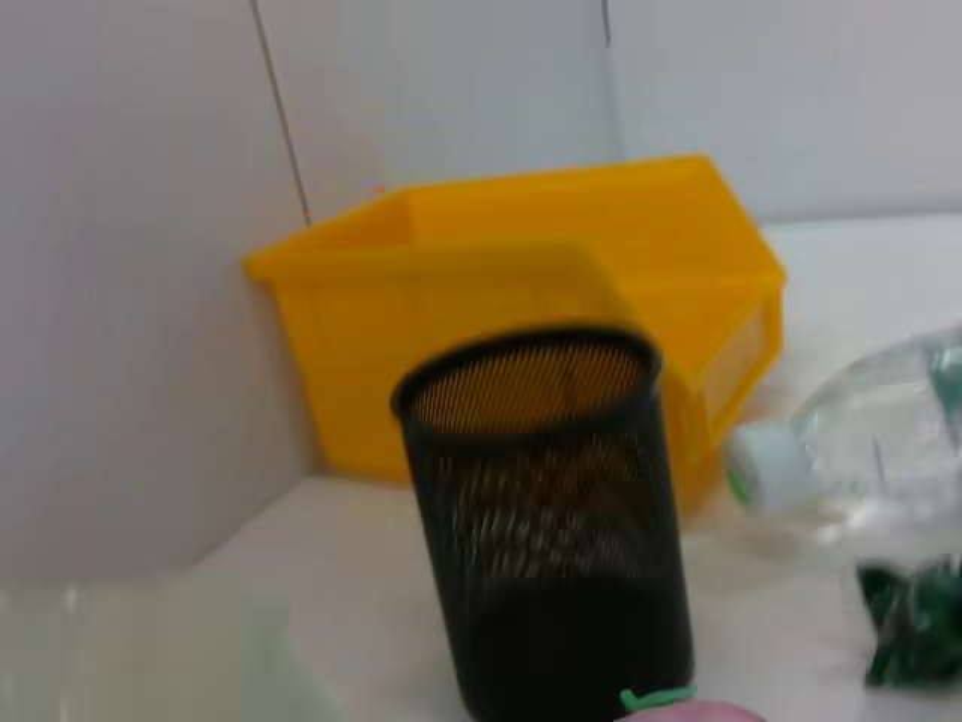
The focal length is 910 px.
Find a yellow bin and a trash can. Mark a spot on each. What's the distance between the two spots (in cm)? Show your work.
Yellow bin: pixel (650, 247), depth ≈ 45.0 cm
Trash can: pixel (532, 427), depth ≈ 23.5 cm
Gap in the image plane ≈ 10.3 cm
Depth gap = 45.0 - 23.5 = 21.5 cm
Distance = √(gap in the image plane² + depth gap²) = √(10.3² + 21.5²) = 23.8 cm
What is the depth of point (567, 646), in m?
0.262
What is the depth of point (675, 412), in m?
0.335
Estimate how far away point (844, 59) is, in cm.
67.9
